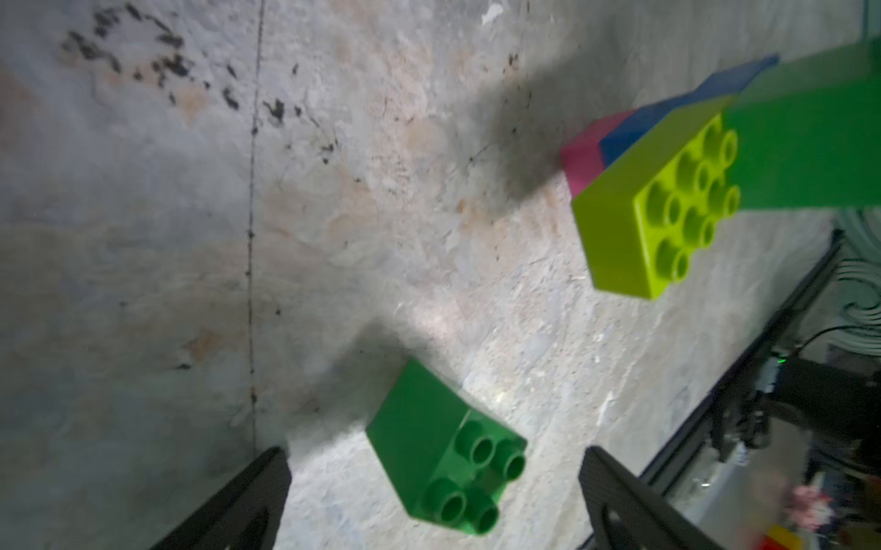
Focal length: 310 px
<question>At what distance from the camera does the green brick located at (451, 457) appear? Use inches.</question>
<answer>3.4</answer>
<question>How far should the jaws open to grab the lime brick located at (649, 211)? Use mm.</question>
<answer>35</answer>
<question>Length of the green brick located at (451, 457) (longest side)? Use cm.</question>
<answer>4.7</answer>
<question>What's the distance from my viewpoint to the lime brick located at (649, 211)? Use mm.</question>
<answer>79</answer>
